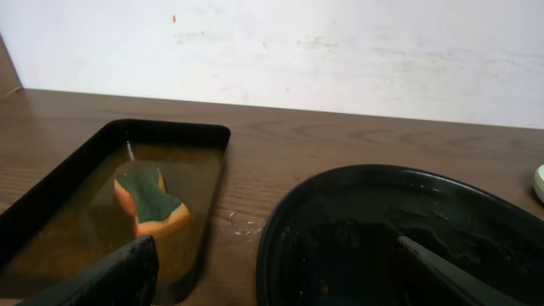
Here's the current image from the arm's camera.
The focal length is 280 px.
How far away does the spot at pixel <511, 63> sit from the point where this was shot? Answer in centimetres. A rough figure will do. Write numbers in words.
Fifty-five centimetres.
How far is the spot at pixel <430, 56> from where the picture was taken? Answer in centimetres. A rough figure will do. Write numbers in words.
Fifty-four centimetres.
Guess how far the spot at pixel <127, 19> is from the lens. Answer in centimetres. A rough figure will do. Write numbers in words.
Fifty-three centimetres.
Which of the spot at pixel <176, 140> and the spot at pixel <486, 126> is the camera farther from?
The spot at pixel <486, 126>.
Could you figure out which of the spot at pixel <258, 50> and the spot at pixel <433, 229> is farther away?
The spot at pixel <258, 50>.
